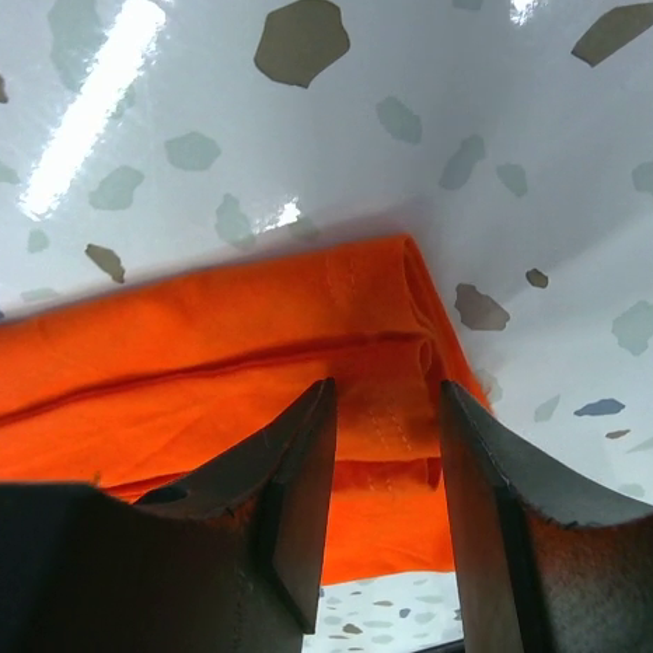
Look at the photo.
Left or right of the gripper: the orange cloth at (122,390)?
Left.
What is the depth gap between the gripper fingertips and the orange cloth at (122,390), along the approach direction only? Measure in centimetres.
0.6 cm.
